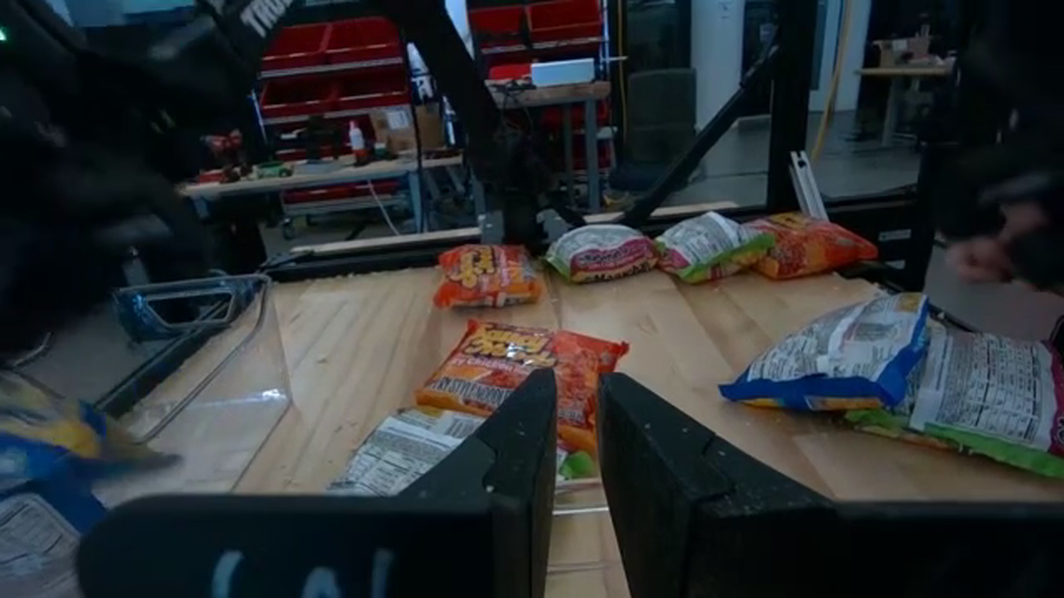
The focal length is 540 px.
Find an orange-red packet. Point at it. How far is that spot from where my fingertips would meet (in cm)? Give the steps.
Where the fingertips would meet: at (585, 398), depth ≈ 11.0 cm
Orange-red packet: at (489, 271), depth ≈ 61.0 cm
Forward = object depth - fingertip depth = 61.0 - 11.0 = 50.0 cm
Right of the fingertips ≈ -6.2 cm
Down from the fingertips ≈ -5.6 cm
Straight-line distance = √(forward² + right² + down²) = √(50.0² + (-6.2)² + (-5.6)²) = 50.7 cm
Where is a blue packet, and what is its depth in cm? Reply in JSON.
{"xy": [837, 367], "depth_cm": 34.4}
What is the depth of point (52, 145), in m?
0.279
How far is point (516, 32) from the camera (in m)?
4.506
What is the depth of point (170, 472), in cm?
38.5
